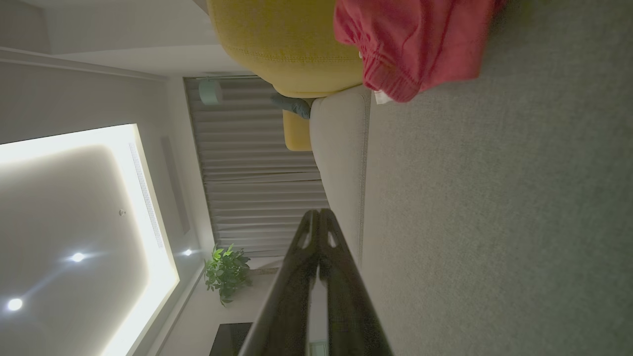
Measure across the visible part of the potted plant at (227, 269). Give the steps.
Actual size ≈ 70.6 cm
Edges: (207, 287), (244, 254)
Apparent size = √((244 - 207)² + (287 - 254)²) = 50 px
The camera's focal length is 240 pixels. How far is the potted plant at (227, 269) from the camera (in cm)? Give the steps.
Depth = focal length · actual size / apparent size = 240 · 70.6 / 50 = 338.9 cm
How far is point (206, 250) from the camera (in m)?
4.379
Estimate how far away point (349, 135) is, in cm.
66.6
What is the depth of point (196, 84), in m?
3.451
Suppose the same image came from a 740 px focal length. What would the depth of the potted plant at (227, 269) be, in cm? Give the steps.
Depth = focal length · actual size / apparent size = 740 · 70.6 / 50 = 1044.9 cm
